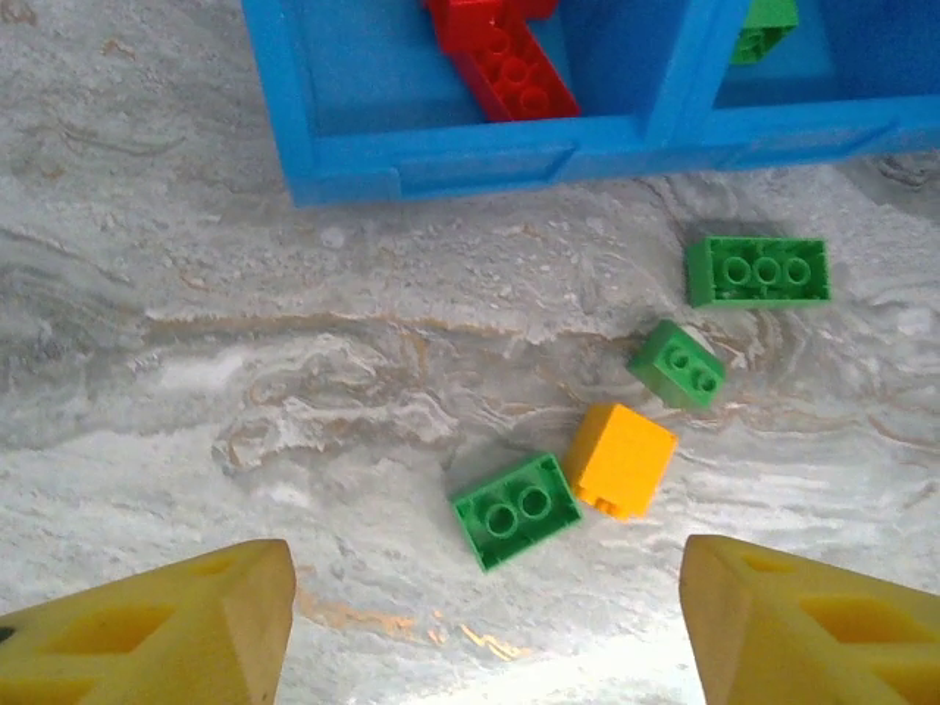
To reach the orange brick at (x=623, y=458) from the image centre, should the gripper move towards or away from the image's left edge?
Away from
If the photo were rotated 180 degrees, which side would the orange brick at (x=623, y=458) end up on, left or right?
Left
